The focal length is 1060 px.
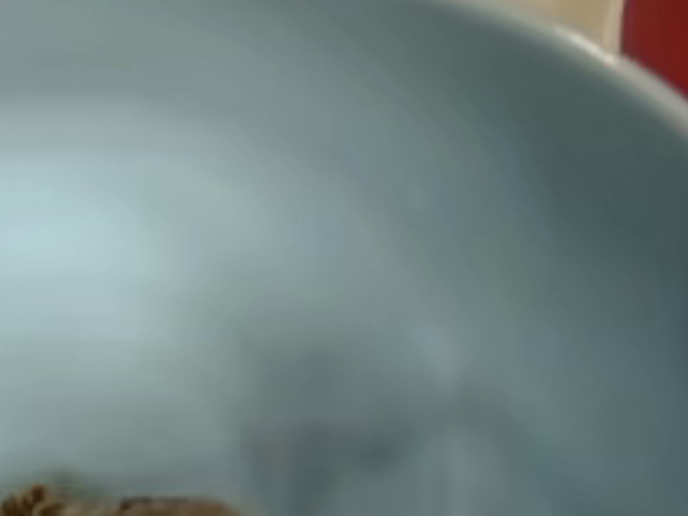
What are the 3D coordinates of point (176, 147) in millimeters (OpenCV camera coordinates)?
(-16, -11, 102)

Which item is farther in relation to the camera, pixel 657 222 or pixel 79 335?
pixel 79 335

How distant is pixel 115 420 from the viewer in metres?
0.107

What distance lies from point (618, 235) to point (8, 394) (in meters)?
0.059

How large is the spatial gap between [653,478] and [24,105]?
0.065 meters

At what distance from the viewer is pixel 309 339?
111mm

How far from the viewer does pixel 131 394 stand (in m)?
0.107

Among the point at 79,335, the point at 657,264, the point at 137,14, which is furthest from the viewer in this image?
the point at 79,335

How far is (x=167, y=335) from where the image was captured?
4.21 inches

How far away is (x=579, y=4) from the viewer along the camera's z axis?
106mm

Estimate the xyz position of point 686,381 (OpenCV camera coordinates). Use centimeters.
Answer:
(2.7, 1.0, 9.0)

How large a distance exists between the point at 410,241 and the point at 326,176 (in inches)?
0.42

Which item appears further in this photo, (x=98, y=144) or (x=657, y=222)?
(x=98, y=144)

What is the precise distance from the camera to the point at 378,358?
0.371 ft

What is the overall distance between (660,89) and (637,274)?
0.076ft

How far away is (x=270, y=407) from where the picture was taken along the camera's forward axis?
113 millimetres

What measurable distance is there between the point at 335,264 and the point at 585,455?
30 millimetres

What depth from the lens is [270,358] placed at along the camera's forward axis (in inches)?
4.37

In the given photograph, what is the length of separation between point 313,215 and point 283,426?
2.4cm

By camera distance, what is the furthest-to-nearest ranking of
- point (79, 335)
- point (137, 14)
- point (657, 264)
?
1. point (79, 335)
2. point (657, 264)
3. point (137, 14)

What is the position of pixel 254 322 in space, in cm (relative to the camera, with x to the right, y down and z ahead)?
(-1.0, 0.7, 10.9)

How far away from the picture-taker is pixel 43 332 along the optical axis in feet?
0.337

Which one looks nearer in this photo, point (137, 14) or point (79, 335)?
point (137, 14)
